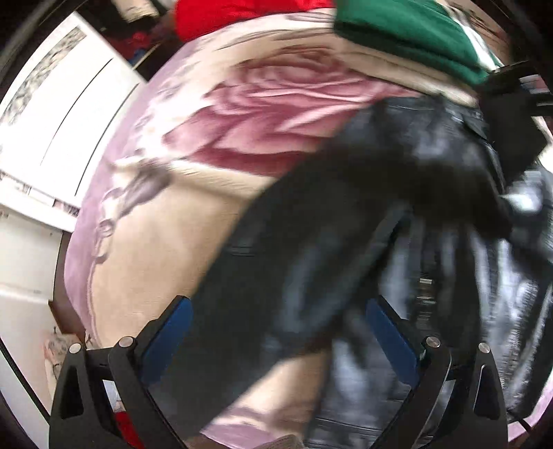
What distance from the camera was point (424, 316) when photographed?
138 millimetres

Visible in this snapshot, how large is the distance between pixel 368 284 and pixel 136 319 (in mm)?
333

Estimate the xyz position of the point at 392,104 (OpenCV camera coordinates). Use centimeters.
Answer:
(14.5, -16.8, 21.6)

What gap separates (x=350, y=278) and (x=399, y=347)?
10.0 centimetres

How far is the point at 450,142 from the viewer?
0.587 feet

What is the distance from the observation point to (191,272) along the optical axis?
0.824 ft

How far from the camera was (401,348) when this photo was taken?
0.220ft

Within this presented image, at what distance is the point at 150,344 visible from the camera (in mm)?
62

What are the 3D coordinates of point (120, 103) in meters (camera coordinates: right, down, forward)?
(-0.892, -0.704, 0.749)

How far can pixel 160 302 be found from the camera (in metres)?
0.25

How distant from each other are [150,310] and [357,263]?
0.934 ft

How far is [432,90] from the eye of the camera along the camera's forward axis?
0.20 m

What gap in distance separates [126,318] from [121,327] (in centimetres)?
2.8

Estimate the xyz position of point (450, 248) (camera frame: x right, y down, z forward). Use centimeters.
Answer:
(15.0, 1.5, 14.5)

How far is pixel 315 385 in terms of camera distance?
17.6cm

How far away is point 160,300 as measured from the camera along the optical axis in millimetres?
253
